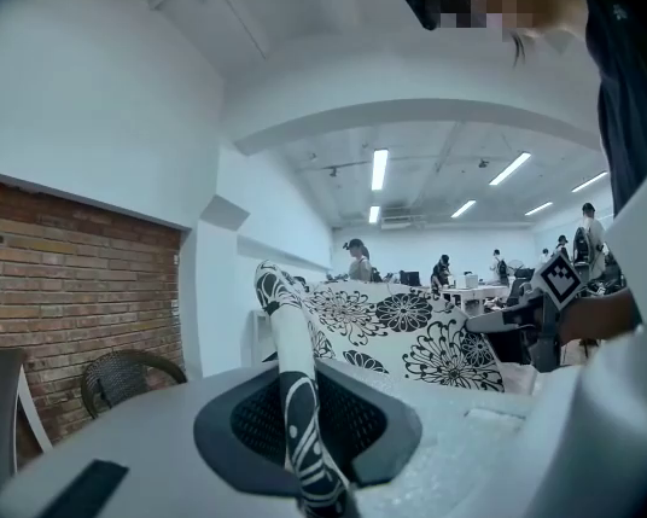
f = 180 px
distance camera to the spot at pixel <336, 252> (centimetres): 574.2
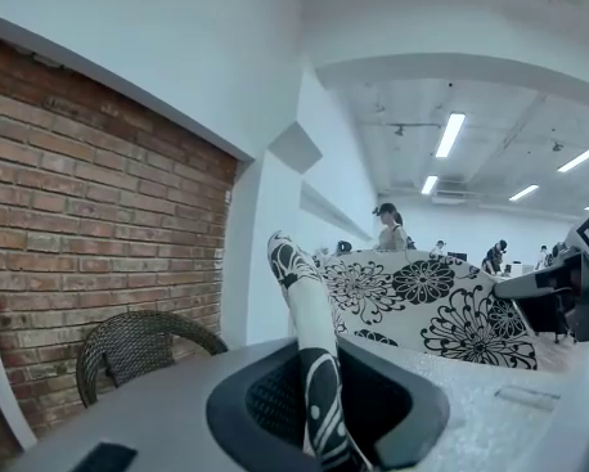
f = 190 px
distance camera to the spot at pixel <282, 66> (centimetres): 104.5
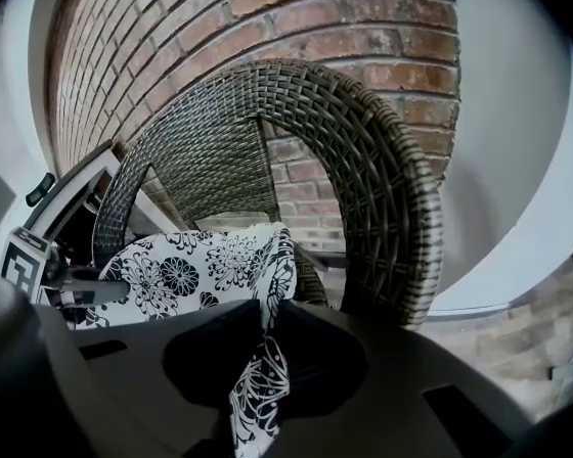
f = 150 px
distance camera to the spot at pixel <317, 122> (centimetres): 12.2
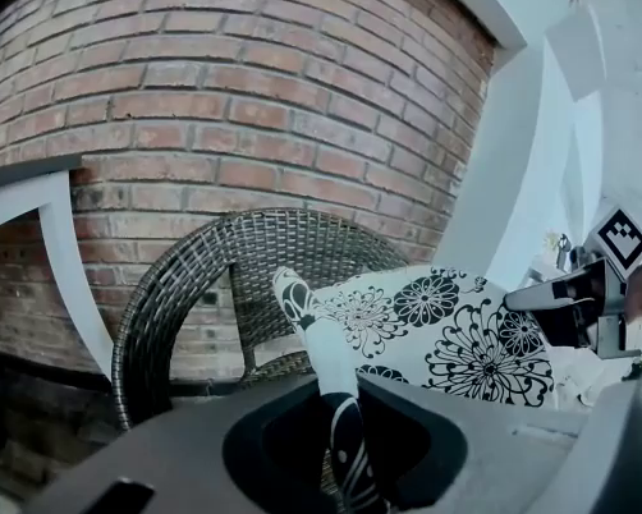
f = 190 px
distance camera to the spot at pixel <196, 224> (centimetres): 37.1
